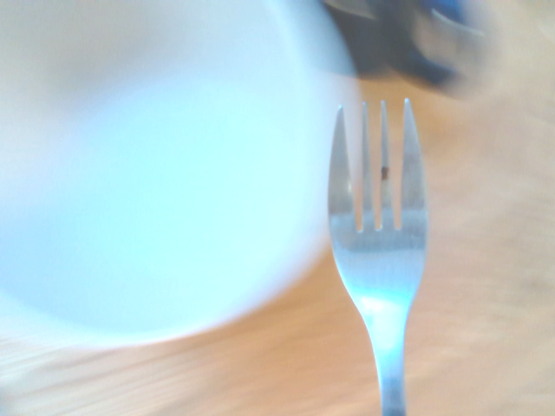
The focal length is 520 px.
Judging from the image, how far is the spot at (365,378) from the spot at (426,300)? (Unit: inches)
around 2.2 in
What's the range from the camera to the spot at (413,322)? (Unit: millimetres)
around 300 mm
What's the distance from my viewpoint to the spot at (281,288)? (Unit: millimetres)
around 281 mm
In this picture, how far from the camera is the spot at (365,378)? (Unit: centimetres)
around 28.9 cm
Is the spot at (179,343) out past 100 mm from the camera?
yes
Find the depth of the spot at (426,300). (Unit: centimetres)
around 30.3 cm
